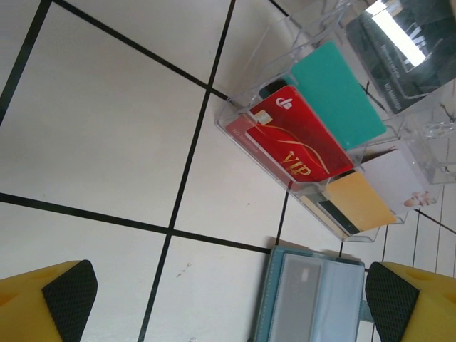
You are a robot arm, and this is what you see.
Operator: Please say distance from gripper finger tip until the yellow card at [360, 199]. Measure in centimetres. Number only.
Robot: 18.8
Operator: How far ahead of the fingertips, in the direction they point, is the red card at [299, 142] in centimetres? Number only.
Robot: 12.2
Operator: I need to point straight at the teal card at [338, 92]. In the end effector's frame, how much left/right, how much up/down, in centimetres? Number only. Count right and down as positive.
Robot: 7.1, -3.8
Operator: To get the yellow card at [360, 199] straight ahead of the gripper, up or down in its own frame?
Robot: down
